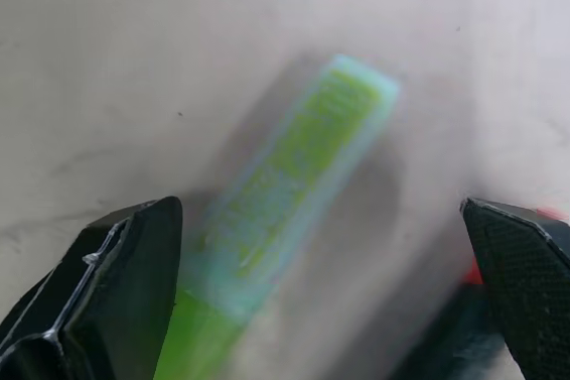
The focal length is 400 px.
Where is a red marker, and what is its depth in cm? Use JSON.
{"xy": [450, 342], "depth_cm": 9.8}
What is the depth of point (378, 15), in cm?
12.8
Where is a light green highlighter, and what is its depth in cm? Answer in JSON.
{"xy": [294, 177], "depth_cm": 10.3}
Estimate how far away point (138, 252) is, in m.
0.073
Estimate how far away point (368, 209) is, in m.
0.106
